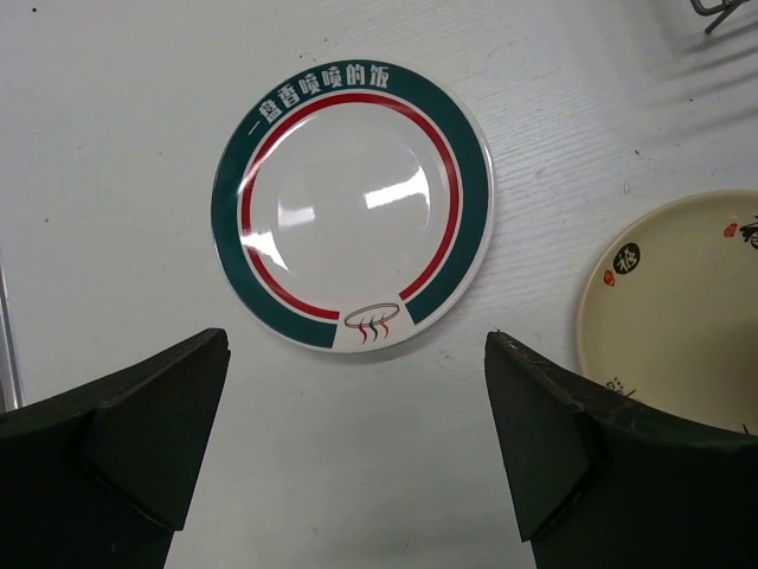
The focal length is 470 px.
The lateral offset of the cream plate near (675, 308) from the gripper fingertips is 17 cm right.
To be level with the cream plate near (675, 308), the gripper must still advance 7 cm.
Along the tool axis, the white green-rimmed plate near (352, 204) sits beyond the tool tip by 15 cm.
